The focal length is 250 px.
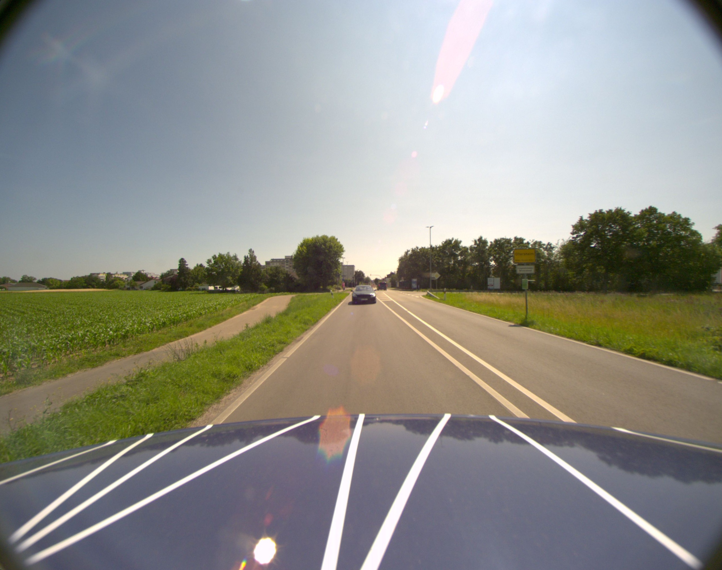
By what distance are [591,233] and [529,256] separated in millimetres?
42462

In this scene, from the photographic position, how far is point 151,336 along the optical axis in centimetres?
1035

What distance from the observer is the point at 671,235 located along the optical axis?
3932cm

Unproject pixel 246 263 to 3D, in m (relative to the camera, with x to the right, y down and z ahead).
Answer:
(-34.49, -7.11, 75.61)

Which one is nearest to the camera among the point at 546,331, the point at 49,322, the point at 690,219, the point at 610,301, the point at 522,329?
the point at 546,331

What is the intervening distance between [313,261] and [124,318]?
4484 centimetres

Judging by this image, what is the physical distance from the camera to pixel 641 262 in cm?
4041

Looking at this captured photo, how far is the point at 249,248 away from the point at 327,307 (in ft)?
229

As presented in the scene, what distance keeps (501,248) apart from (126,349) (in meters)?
65.9

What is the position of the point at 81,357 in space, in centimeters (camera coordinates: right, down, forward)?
(-900, 224, 812)

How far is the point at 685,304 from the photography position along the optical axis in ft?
68.1

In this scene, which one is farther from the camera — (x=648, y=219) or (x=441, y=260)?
(x=441, y=260)

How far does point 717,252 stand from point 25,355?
7128 cm

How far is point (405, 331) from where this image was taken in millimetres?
8775

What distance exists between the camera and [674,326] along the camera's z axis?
43.2 ft

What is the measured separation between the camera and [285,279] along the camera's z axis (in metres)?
66.1

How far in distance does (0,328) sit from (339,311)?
21.8 metres

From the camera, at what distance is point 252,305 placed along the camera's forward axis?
2548 centimetres

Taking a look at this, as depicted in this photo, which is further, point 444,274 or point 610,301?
point 444,274

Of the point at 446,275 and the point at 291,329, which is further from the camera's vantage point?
the point at 446,275

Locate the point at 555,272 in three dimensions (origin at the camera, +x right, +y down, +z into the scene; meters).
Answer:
(42.99, -3.40, 56.50)

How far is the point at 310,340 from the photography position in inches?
304

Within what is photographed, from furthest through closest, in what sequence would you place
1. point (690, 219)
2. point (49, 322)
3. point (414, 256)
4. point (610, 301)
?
point (414, 256), point (690, 219), point (610, 301), point (49, 322)
